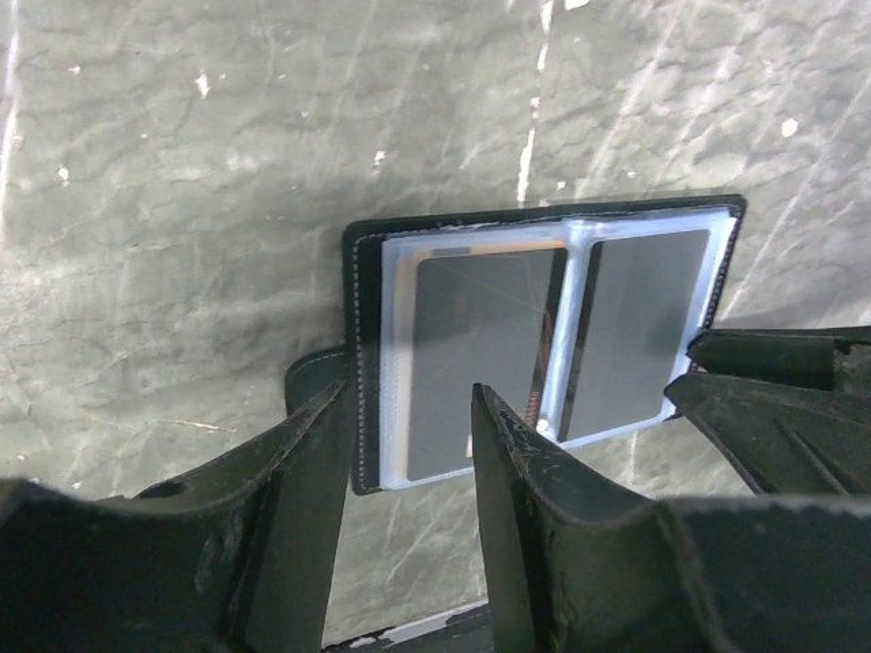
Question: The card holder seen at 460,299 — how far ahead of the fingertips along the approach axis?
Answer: Only counting the approach direction, the card holder seen at 460,299 is forward of the fingertip plane by 0.035 meters.

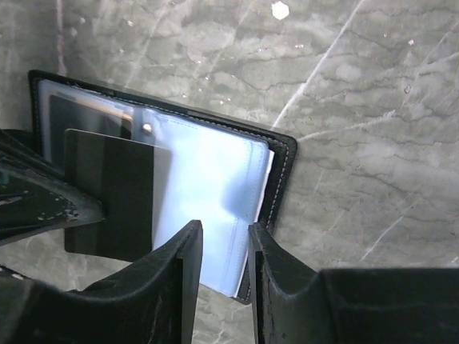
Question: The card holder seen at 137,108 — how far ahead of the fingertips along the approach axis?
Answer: Only counting the approach direction, the card holder seen at 137,108 is forward of the fingertip plane by 0.056 meters.

